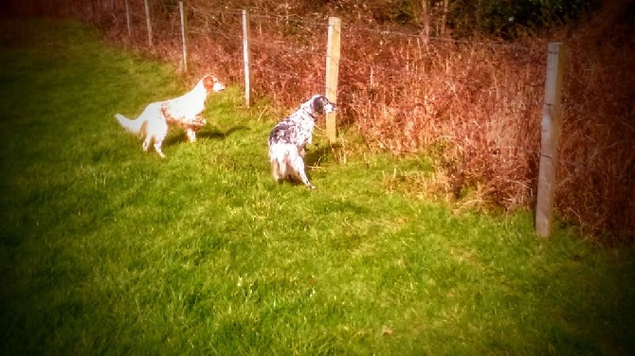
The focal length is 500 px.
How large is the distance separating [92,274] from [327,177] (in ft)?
9.84

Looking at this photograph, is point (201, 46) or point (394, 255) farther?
point (201, 46)

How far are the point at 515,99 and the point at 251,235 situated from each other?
346 cm

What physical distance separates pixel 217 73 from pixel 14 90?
4418 mm

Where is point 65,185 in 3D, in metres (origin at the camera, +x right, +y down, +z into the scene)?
(-2.93, 0.08, 5.84)

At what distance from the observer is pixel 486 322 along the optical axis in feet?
11.9

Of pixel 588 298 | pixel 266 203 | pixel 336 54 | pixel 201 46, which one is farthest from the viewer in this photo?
pixel 201 46

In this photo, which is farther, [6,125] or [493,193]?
[6,125]

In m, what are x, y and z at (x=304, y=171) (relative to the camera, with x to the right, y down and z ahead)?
(-0.15, -0.07, 5.92)

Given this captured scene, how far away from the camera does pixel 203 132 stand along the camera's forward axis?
802 centimetres

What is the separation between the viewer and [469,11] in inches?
404

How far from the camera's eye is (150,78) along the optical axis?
11766 millimetres

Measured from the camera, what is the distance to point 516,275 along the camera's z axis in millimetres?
4172

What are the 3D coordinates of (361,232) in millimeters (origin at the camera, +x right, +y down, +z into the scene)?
(434, 537, 4945)

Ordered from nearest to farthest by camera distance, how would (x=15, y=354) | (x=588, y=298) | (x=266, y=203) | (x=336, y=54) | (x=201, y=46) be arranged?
(x=15, y=354) → (x=588, y=298) → (x=266, y=203) → (x=336, y=54) → (x=201, y=46)

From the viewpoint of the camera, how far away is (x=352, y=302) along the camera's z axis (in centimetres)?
390

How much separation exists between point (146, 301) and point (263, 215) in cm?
168

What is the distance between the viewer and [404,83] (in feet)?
25.0

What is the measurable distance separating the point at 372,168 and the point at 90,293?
3680 mm

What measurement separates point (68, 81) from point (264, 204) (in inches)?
330

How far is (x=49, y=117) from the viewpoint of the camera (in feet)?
28.1

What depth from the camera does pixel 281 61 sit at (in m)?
9.53

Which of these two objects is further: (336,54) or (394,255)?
(336,54)
